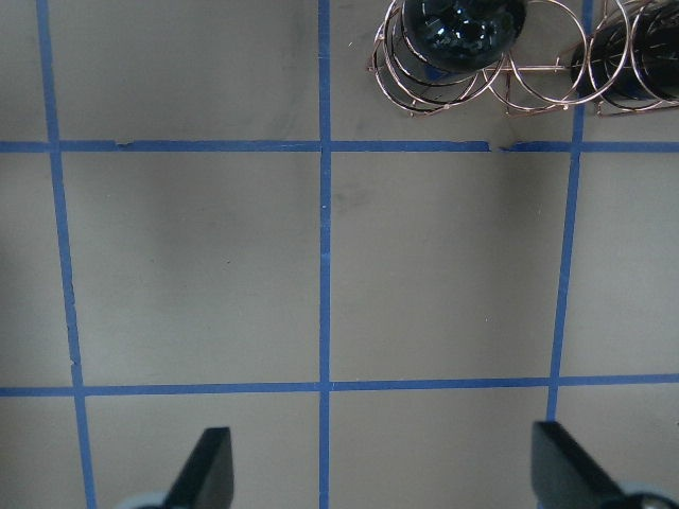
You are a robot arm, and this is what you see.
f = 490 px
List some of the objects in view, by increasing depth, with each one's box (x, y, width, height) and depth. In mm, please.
dark wine bottle: [402, 0, 124, 73], 276 mm
dark wine bottle: [571, 1, 108, 100], 325 mm

